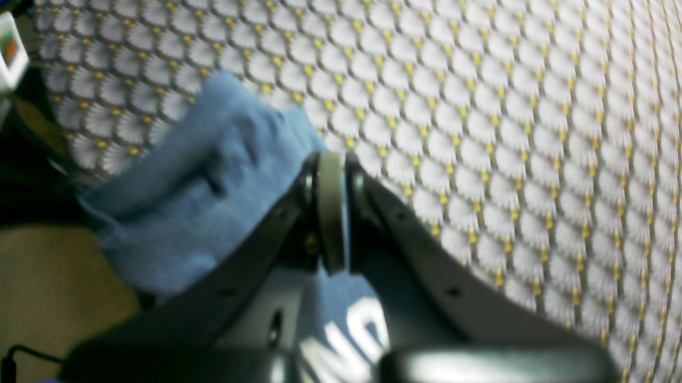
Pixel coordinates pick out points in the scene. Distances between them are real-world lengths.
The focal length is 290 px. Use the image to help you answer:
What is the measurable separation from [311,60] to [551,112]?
0.676 ft

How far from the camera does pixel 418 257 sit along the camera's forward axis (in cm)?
6.7

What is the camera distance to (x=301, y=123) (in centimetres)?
22.5

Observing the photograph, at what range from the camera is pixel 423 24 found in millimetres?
254

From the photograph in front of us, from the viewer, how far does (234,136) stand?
0.636 feet

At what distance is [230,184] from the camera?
19.2cm

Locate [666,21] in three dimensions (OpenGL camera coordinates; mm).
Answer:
(304, 161, -266)

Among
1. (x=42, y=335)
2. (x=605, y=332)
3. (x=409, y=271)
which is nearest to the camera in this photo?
(x=409, y=271)

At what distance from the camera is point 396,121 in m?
0.237

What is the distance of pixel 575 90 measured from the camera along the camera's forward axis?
0.815ft

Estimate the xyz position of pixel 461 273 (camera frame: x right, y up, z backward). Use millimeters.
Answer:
(26, -18, -63)

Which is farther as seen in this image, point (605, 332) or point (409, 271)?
point (605, 332)

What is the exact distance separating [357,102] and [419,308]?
20.2 cm

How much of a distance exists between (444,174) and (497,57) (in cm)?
11.8

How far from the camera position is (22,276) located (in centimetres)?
91.6

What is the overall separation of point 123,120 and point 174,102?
43 mm

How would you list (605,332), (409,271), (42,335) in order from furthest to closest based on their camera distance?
(42,335) > (605,332) > (409,271)

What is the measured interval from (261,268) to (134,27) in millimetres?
290

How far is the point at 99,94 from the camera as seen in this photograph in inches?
9.36

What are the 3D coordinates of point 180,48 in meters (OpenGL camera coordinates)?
(-0.137, 0.122, -0.245)

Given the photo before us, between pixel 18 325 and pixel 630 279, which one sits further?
pixel 18 325

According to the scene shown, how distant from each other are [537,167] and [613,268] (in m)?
0.094

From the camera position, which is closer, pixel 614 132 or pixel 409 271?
pixel 409 271
